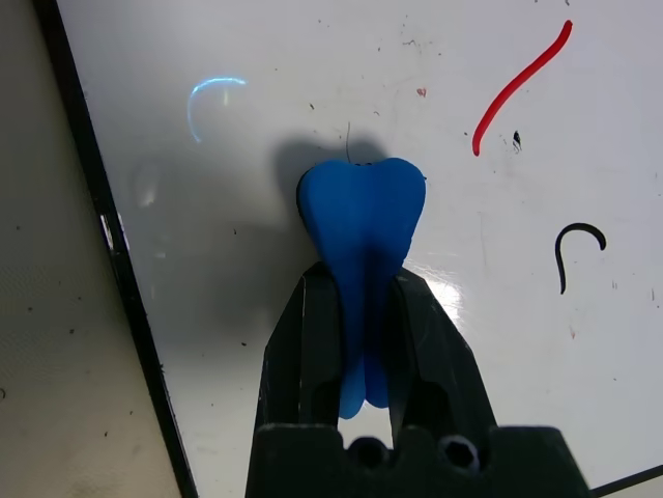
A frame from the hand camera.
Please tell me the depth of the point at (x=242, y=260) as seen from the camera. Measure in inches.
4.9 inches
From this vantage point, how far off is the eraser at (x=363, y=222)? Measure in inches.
4.3 inches
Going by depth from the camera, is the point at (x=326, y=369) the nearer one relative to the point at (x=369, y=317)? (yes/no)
Yes
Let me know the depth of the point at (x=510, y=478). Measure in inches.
2.4 inches
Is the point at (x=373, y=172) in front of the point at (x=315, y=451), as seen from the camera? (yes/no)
No
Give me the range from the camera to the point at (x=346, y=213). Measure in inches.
4.2 inches
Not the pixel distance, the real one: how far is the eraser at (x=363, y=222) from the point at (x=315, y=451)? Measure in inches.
2.4 inches
